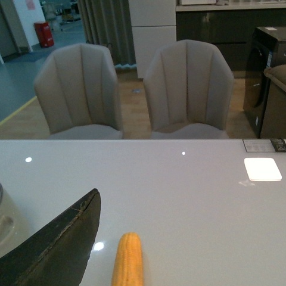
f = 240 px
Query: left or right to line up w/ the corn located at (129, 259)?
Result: Left
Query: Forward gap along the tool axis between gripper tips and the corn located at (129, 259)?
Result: Around 6.6 inches
